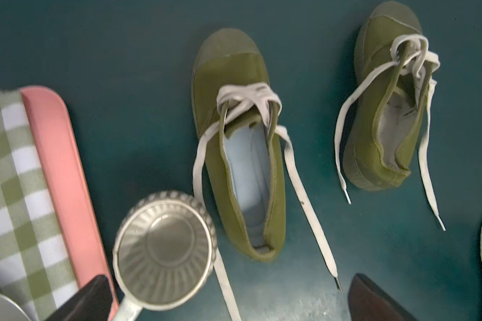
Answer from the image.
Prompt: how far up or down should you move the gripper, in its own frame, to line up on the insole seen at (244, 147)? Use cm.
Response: down 4.0 centimeters

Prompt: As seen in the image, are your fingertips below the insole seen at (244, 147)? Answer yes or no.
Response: yes

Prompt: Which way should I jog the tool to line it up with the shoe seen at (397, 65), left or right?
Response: right

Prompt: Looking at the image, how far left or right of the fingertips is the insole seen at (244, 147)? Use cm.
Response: right 2.0 centimeters

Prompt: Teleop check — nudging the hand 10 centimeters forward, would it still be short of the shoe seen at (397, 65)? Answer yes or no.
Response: yes

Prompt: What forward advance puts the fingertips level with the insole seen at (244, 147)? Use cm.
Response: about 21.1 centimeters

